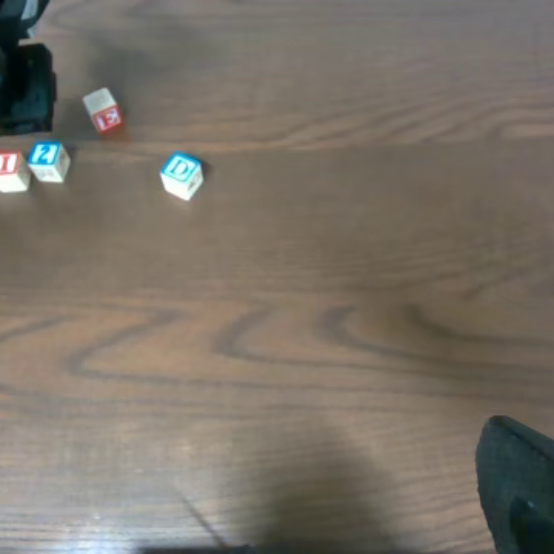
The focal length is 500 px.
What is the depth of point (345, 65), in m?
0.57
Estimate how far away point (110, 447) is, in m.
0.42
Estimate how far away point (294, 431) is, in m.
0.41
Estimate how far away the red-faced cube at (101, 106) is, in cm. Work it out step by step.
True size ≈ 4.3 cm
Endpoints: (94, 92), (113, 129)
Apparent size = √((113 - 94)² + (129 - 92)²) = 42 px
Depth = focal length · true size / apparent size = 500 · 4.3 / 42 = 51.2 cm
